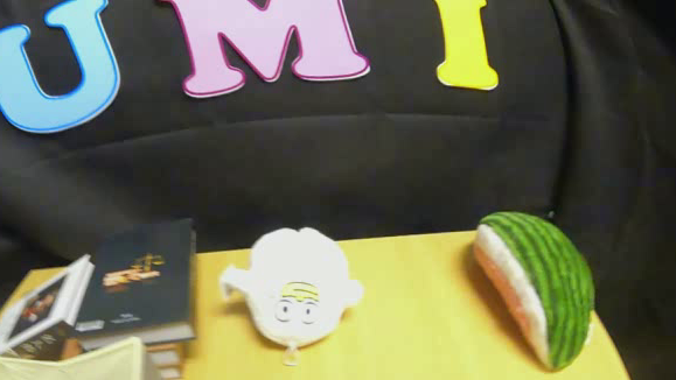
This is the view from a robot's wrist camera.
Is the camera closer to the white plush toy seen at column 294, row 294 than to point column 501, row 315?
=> yes
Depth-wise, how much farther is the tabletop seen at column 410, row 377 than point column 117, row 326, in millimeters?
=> 68 mm
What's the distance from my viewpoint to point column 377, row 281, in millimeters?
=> 647 mm
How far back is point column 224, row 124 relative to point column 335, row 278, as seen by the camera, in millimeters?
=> 216 mm
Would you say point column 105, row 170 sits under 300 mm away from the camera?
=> no
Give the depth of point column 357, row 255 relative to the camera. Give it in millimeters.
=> 731 mm
